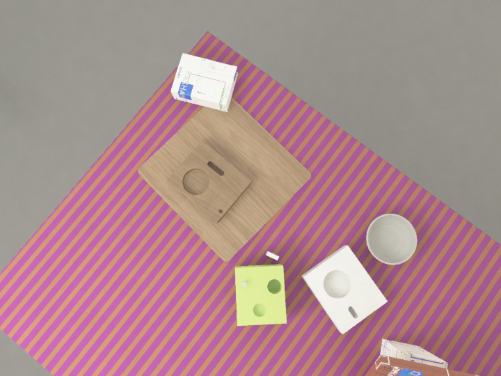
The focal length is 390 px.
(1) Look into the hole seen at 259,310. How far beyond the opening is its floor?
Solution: about 0.8 cm
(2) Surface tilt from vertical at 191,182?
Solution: about 90 deg
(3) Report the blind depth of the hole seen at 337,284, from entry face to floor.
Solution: about 1.8 cm
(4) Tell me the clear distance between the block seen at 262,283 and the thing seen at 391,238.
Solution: about 16.4 cm
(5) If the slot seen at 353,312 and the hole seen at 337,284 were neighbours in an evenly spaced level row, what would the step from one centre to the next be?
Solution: about 5.7 cm
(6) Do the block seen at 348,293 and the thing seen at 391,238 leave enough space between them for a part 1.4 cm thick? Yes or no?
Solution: yes
